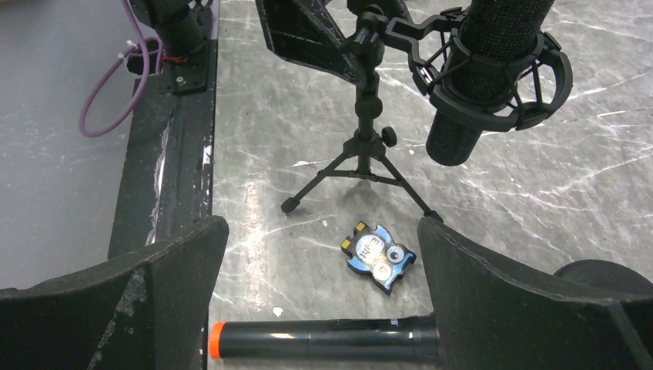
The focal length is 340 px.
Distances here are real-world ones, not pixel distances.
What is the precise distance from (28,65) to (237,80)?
0.38m

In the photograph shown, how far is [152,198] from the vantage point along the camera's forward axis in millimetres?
415

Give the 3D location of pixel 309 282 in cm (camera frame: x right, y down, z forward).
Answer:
(-2.4, 10.5, 35.5)

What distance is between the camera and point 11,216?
0.42 meters

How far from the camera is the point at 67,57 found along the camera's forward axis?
0.56 metres

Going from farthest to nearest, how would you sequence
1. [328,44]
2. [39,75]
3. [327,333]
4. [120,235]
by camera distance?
[39,75], [120,235], [327,333], [328,44]

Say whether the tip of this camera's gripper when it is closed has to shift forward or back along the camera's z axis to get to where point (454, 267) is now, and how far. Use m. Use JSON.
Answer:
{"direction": "back", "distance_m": 0.045}

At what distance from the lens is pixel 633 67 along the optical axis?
46.1cm

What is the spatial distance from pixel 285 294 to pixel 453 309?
0.27 meters

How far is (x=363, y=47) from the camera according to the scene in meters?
0.22

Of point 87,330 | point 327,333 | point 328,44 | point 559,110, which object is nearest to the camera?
point 87,330

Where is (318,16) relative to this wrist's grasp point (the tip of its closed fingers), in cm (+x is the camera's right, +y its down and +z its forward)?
(-0.4, -12.8, 6.9)

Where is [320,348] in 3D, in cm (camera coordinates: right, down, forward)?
(-1.0, 14.6, 29.5)

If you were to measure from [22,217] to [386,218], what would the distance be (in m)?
0.45

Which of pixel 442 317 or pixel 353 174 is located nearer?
pixel 442 317

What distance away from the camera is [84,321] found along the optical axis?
6.7 centimetres

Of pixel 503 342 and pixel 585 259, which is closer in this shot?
pixel 503 342

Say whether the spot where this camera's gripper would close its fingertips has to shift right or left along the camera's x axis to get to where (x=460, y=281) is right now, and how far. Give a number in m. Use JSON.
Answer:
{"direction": "right", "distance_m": 0.044}

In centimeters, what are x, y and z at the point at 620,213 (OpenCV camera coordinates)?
(31.7, 3.3, 36.4)

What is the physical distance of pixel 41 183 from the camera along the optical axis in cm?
43.9

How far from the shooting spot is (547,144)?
41.3 cm

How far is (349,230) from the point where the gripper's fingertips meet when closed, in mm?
235

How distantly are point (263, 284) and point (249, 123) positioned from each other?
22.3cm

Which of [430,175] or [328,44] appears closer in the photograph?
[328,44]

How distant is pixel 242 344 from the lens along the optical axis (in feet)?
0.99

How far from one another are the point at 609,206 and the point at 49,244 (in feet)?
2.13

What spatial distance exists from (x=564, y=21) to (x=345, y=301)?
1.769 ft
